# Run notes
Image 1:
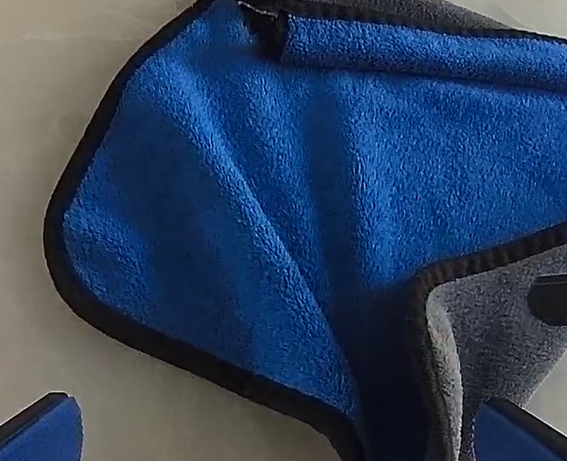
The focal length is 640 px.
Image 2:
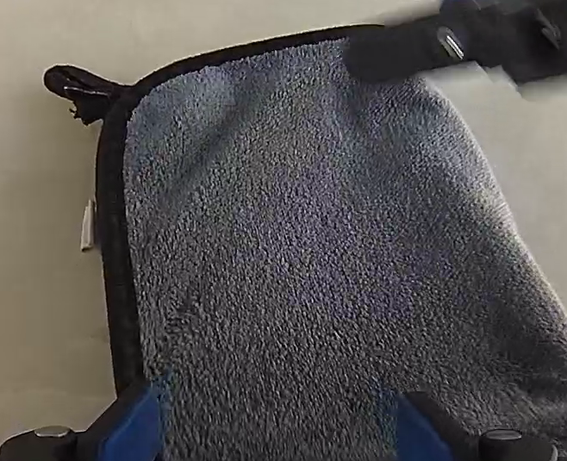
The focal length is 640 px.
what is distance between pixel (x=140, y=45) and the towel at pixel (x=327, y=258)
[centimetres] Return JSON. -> {"estimate_cm": 15.6}
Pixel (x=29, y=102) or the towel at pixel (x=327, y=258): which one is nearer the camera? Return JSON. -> {"estimate": "towel at pixel (x=327, y=258)"}
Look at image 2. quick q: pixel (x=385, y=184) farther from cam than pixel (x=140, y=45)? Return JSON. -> {"estimate": false}
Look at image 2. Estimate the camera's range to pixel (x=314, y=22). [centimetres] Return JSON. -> {"estimate_cm": 31.1}
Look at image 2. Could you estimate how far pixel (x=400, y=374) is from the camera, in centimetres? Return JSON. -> {"estimate_cm": 17.5}
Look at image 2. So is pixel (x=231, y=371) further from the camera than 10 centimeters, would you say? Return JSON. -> {"estimate": true}
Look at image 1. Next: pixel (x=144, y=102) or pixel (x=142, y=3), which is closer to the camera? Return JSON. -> {"estimate": "pixel (x=144, y=102)"}
